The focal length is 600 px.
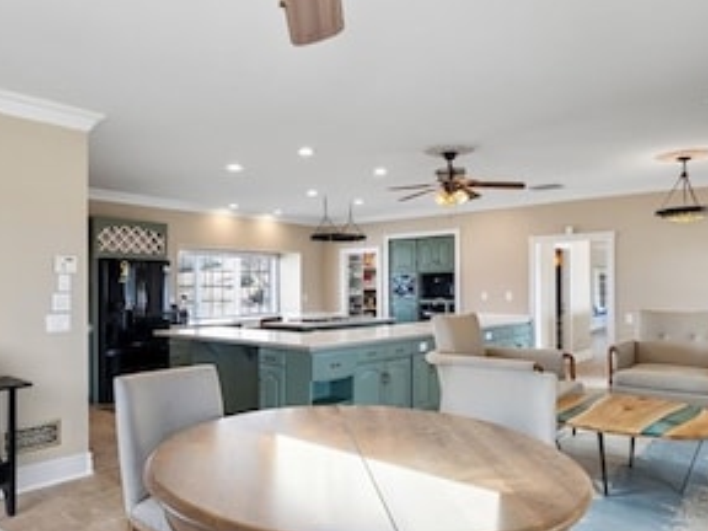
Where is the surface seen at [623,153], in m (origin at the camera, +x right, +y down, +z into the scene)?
(2.35, -0.99, 5.63)

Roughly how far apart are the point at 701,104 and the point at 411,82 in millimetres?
2009

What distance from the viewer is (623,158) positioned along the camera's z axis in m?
5.86

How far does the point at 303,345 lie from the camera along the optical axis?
4.31m

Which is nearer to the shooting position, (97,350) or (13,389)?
(13,389)

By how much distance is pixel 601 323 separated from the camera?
454 inches

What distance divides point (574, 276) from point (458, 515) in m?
8.27

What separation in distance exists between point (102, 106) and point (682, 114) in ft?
12.9

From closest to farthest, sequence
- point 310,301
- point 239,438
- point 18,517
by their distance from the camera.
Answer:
point 239,438
point 18,517
point 310,301

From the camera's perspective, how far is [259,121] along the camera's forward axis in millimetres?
4242

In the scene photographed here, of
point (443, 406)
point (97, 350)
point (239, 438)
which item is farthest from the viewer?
point (97, 350)

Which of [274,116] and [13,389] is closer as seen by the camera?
[13,389]

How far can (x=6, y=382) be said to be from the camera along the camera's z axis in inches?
125

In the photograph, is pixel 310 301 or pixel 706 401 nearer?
pixel 706 401

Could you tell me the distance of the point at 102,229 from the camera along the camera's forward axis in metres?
6.43

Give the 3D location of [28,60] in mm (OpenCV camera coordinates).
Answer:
(-1704, -1060, 2963)

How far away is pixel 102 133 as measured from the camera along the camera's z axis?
441 centimetres

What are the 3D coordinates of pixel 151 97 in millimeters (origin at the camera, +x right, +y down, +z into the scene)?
(-1283, -1042, 3626)

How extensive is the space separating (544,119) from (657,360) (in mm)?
3034

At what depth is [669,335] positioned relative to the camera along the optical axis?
624 centimetres

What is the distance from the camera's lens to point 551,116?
4.37 meters

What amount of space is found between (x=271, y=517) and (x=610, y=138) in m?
4.68

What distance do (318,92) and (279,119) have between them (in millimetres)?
612
